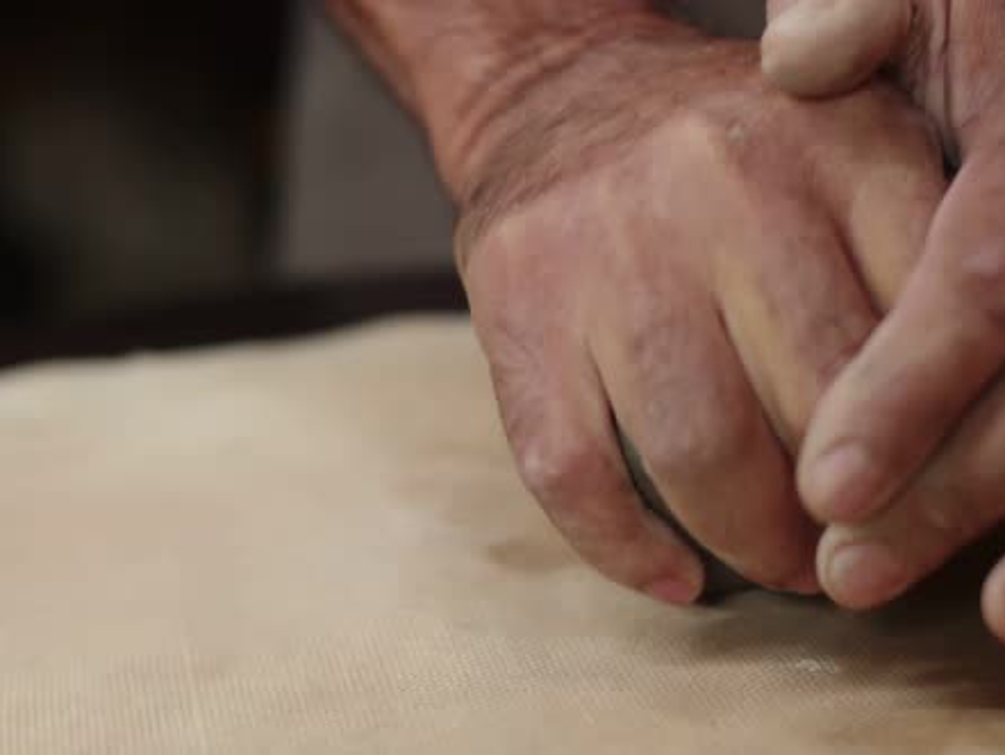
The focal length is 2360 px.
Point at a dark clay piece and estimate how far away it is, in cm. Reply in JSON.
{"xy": [660, 508], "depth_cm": 39.8}
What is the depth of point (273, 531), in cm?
48.9
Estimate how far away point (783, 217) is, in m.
0.369
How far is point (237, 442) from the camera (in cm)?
55.7
